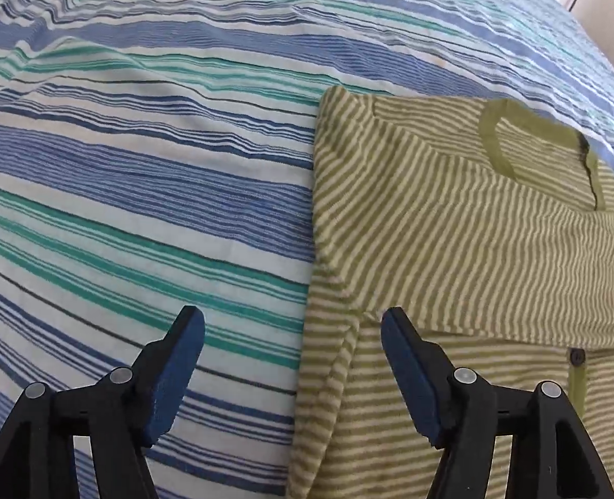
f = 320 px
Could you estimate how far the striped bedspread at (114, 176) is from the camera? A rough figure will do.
It's 19 cm away.

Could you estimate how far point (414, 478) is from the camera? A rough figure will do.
It's 13 cm away.

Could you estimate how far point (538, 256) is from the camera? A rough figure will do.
It's 20 cm away.

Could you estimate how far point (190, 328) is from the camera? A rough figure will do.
It's 10 cm away.

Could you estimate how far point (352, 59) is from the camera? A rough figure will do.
It's 27 cm away.

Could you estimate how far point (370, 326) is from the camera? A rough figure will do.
It's 17 cm away.

